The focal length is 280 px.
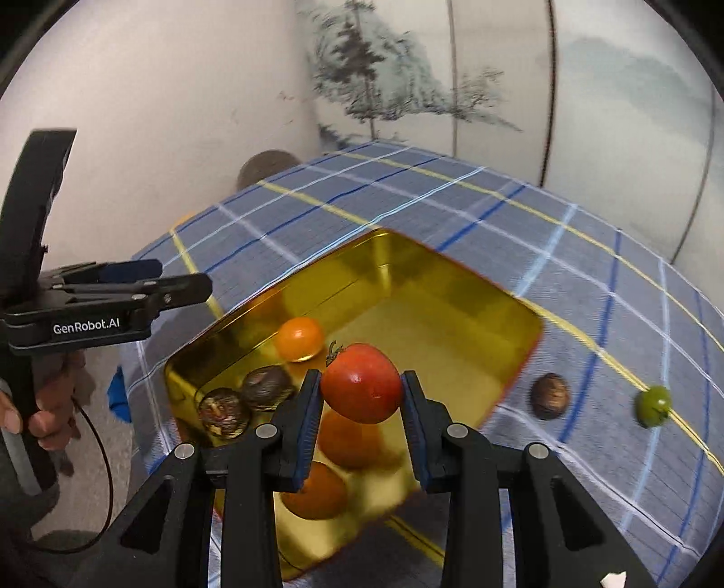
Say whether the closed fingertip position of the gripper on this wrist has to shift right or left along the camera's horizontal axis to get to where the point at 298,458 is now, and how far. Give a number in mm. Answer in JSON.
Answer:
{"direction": "left", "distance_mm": 18}

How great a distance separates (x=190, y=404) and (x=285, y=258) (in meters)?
0.204

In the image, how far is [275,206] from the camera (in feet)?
1.451

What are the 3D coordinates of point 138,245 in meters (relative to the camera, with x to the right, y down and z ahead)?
(-1.303, -0.359, 1.225)

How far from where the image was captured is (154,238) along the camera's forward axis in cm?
127.8

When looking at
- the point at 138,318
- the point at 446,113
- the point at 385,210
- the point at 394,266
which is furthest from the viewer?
the point at 446,113

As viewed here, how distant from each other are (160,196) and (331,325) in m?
1.585

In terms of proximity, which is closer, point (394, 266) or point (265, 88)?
point (394, 266)

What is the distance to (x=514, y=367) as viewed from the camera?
19.6 cm

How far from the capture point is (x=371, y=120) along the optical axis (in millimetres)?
1236

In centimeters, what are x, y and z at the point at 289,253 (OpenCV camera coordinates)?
(-8.8, -6.6, 33.5)

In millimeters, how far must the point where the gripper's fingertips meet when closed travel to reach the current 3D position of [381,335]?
107

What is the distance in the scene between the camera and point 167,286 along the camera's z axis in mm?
128

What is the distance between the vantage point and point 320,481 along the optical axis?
134mm

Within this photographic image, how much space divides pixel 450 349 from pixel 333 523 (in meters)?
0.158

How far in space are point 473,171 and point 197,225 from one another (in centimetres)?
55.2

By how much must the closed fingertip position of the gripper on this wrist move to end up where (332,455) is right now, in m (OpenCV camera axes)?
(-0.017, 0.051, 0.018)

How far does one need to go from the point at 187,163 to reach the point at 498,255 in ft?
5.369

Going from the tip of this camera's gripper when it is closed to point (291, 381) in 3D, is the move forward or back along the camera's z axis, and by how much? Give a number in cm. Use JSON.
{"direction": "forward", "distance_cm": 6.0}

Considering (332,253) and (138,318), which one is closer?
(138,318)

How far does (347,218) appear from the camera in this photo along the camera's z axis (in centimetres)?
37.9

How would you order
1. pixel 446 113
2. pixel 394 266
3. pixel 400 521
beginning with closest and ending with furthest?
1. pixel 400 521
2. pixel 394 266
3. pixel 446 113

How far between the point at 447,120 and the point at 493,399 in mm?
1181

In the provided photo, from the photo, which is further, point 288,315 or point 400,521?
point 288,315

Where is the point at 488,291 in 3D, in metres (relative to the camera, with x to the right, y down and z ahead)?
(0.100, -0.012, 0.201)

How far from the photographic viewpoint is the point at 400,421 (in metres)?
0.181

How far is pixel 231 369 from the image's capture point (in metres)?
0.223
